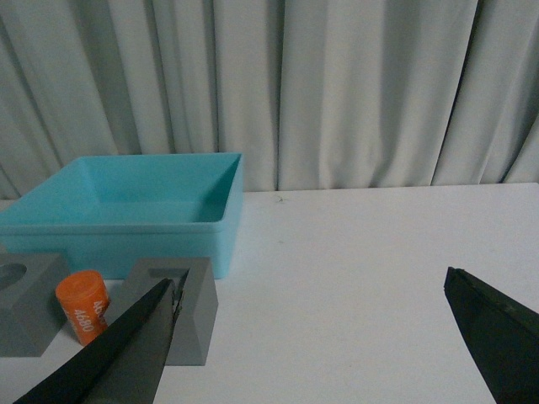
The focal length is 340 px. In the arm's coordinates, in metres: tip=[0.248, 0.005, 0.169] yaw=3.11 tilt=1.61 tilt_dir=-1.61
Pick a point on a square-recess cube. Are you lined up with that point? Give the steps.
Square-recess cube: at (184, 305)
Spot straight below the gripper: below the image
Offset right in the image ~ -0.098 m
Offset up in the image ~ 0.171 m
Image right, in the arm's axes = (cos(yaw), sin(yaw)) = (cos(3.11), sin(3.11)) = (-1.000, 0.032)
Image up, in the arm's axes = (-sin(yaw), cos(yaw)) = (-0.032, -1.000)
Move = offset right * image right + offset up * image up = -0.098 * (-1.000, 0.032) + 0.171 * (-0.032, -1.000) = (0.093, -0.174) m
Target = tip + move = (0.248, 0.005) + (0.093, -0.174) = (0.341, -0.169) m
Distance to move = sqrt(0.093**2 + (-0.174)**2) = 0.197 m
Lined up (within 0.02 m)? 0.197 >= 0.02, so no
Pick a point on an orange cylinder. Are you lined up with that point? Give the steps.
Orange cylinder: at (82, 305)
Spot straight below the gripper: below the image
Offset right in the image ~ -0.214 m
Offset up in the image ~ 0.186 m
Image right, in the arm's axes = (cos(yaw), sin(yaw)) = (cos(3.11), sin(3.11)) = (-1.000, 0.032)
Image up, in the arm's axes = (-sin(yaw), cos(yaw)) = (-0.032, -1.000)
Move = offset right * image right + offset up * image up = -0.214 * (-1.000, 0.032) + 0.186 * (-0.032, -1.000) = (0.208, -0.193) m
Target = tip + move = (0.248, 0.005) + (0.208, -0.193) = (0.456, -0.188) m
Distance to move = sqrt(0.208**2 + (-0.193)**2) = 0.284 m
Lined up (within 0.02 m)? 0.284 >= 0.02, so no
